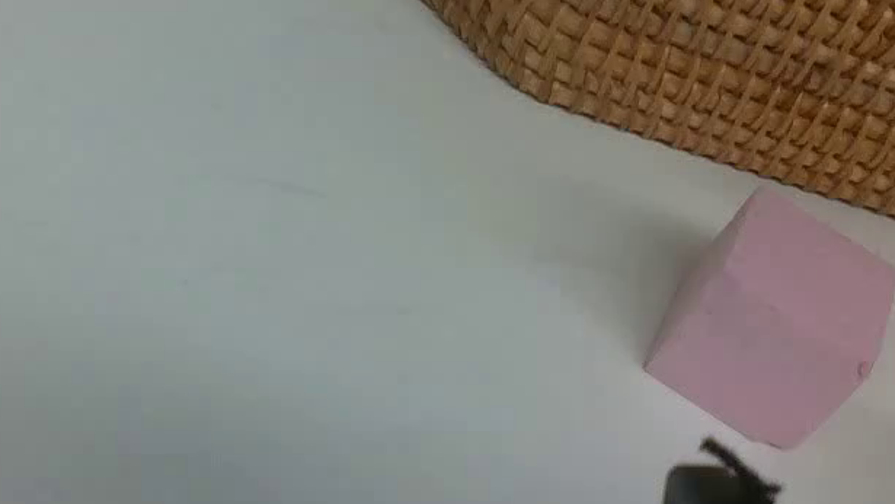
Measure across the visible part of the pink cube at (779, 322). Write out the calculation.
True size ≈ 4.6 cm
Edge pixels: (718, 417), (837, 232)
Size in the image = √((837 − 718)² + (417 − 232)²) = 220 px
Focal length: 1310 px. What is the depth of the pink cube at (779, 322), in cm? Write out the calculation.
Depth = focal length × true size / size in the image = 1310 × 4.6 / 220 = 27.4 cm
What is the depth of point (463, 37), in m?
0.330
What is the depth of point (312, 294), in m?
0.258
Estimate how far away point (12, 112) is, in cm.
26.2
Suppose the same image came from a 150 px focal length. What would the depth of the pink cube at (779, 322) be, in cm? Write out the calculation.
Depth = focal length × true size / size in the image = 150 × 4.6 / 220 = 3.1 cm
